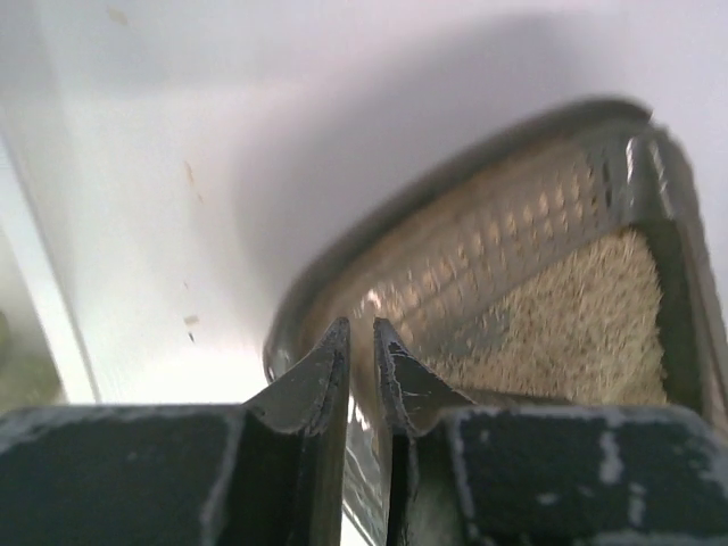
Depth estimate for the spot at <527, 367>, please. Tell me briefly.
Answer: In this image, the depth of the spot at <527, 367> is roughly 307 millimetres.
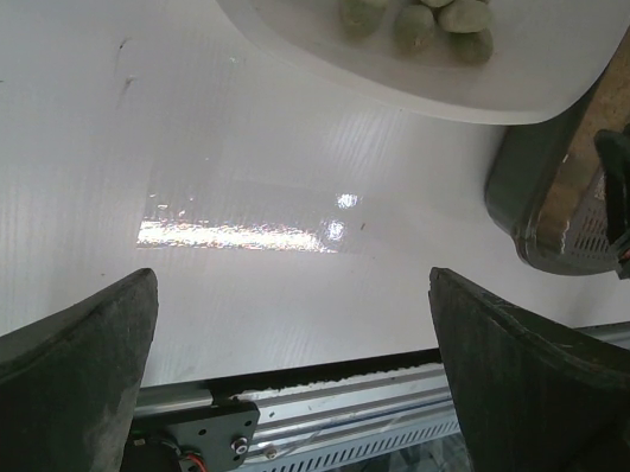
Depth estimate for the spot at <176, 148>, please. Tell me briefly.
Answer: In this image, the depth of the spot at <176, 148> is roughly 255 millimetres.
